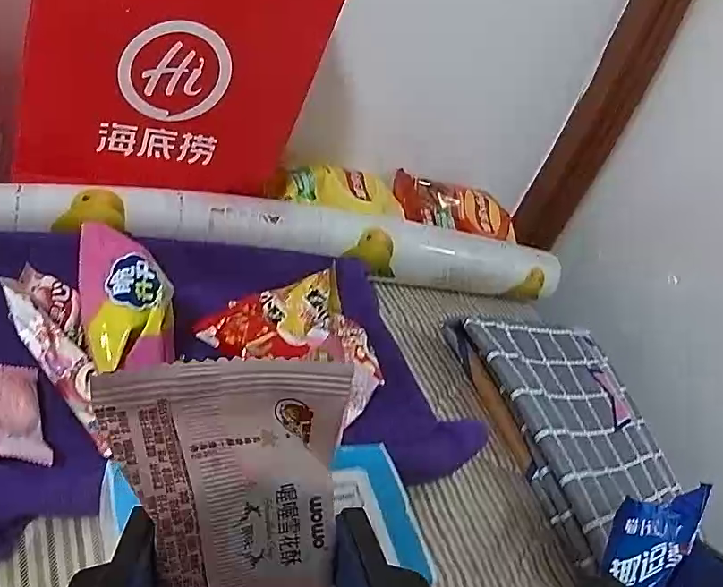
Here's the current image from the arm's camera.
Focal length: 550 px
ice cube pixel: not in frame
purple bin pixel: not found
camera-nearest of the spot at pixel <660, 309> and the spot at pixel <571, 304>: spot at pixel <660, 309>
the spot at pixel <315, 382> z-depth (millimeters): 111
